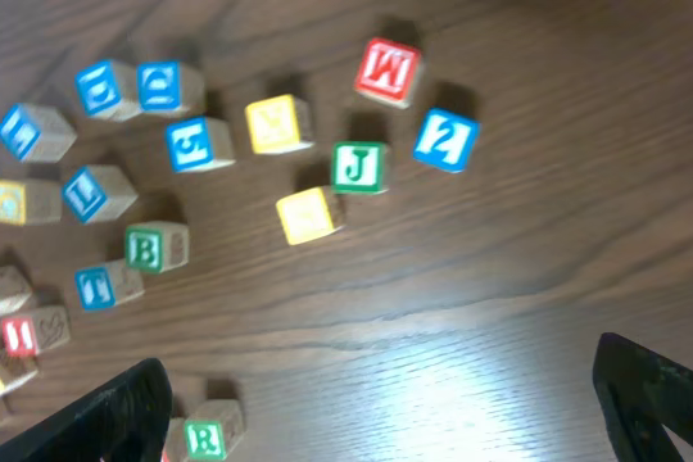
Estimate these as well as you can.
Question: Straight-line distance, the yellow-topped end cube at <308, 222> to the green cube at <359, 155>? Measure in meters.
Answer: 0.053 meters

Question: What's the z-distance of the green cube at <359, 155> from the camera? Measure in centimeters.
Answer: 24.9 centimeters

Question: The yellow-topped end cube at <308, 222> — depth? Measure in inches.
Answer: 10.3 inches

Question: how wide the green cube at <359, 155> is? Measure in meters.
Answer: 0.031 meters

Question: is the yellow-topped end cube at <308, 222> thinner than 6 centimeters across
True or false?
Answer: True

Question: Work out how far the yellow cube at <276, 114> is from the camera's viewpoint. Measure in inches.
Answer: 10.1 inches

